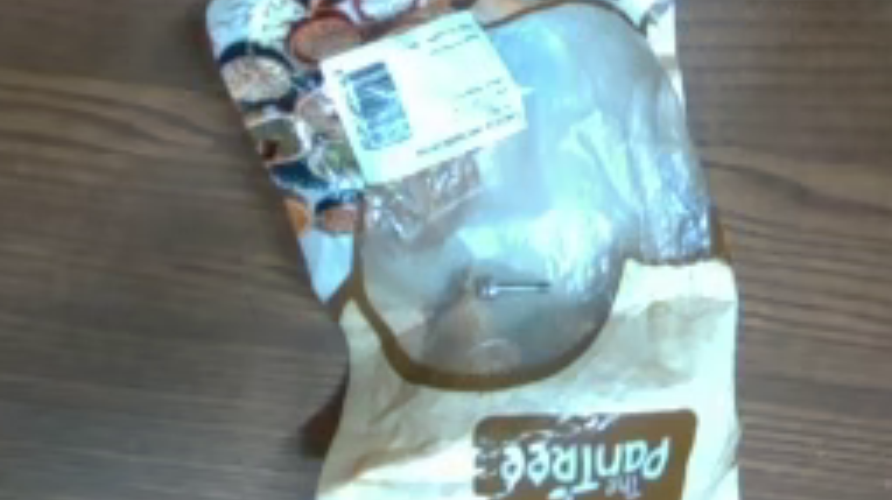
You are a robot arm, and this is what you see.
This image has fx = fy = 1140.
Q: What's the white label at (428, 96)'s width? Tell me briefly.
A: That'd be about 4.7 cm.
